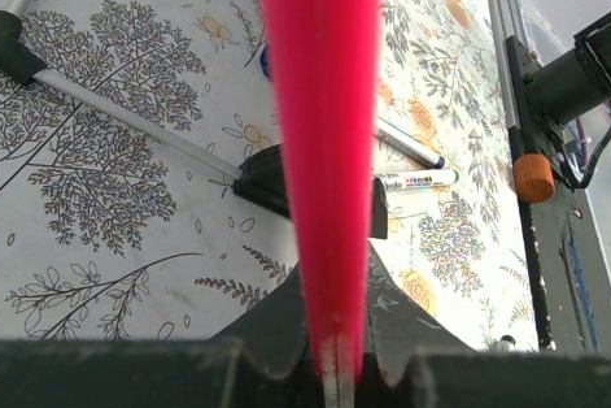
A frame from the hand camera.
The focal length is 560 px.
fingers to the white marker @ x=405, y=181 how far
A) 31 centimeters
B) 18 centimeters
B
